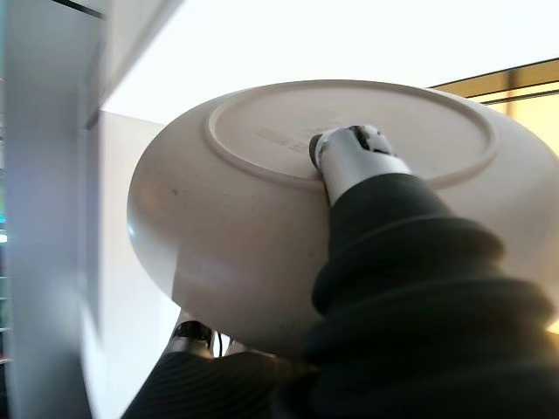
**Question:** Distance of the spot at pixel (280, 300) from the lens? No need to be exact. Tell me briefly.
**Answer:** It's roughly 76 mm from the lens.

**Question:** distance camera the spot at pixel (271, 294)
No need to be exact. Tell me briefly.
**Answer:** Somewhere near 76 mm.

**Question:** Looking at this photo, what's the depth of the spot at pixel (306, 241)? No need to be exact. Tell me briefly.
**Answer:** Maybe 81 mm.

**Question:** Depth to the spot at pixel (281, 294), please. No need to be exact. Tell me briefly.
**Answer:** It's 76 mm away.

